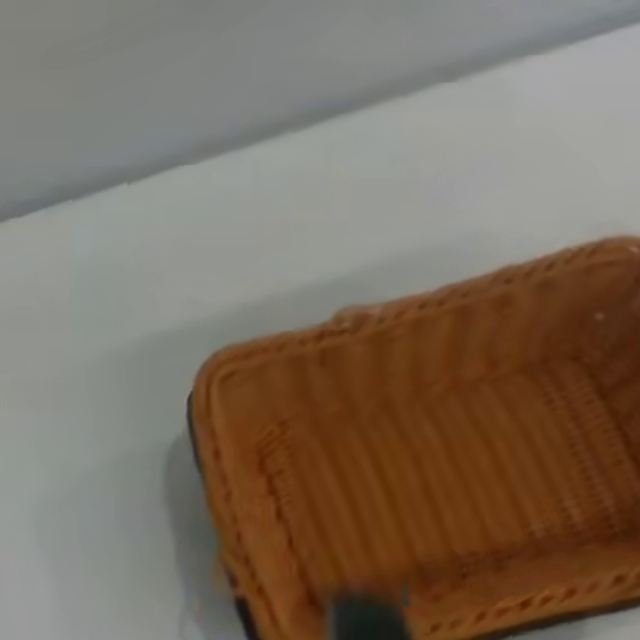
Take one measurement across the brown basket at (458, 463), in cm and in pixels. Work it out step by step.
Actual size ≈ 20.5 cm
Edges: (440, 290), (523, 626)
Size in pixels = √((523 - 440)² + (626 - 290)²) = 346 px
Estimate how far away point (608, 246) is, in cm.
64.4
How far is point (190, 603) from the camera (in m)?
0.689
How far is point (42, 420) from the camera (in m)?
0.738
